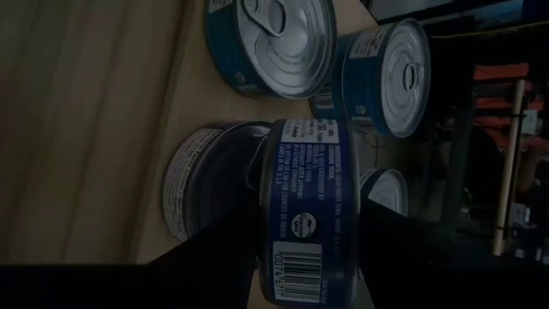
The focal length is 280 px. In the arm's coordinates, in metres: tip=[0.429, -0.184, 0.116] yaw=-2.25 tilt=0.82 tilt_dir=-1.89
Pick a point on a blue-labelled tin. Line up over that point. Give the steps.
Blue-labelled tin: pixel (306, 185)
Going straight down, the gripper lands at: (234, 186)
Gap right in the picture ≈ -0.014 m (measured in the arm's xy plane; from this camera angle, the point appears right of the landing spot)
Gap up in the picture ≈ 0.011 m
Picture right, in the arm's axes = (cos(yaw), sin(yaw)) = (cos(-2.25), sin(-2.25)) = (-0.628, -0.778)
Picture up, in the arm's axes = (-sin(yaw), cos(yaw)) = (0.778, -0.628)
Move = gap right × picture right + gap up × picture up = -0.014 × (-0.628, -0.778) + 0.011 × (0.778, -0.628) = (0.017, 0.004) m
New position = tip + move = (0.429, -0.184) + (0.017, 0.004) = (0.446, -0.180) m
Length of the move = √(0.017² + 0.004²) = 0.017 m
Lined up already (within 0.02 m)? 0.017 < 0.02, so yes
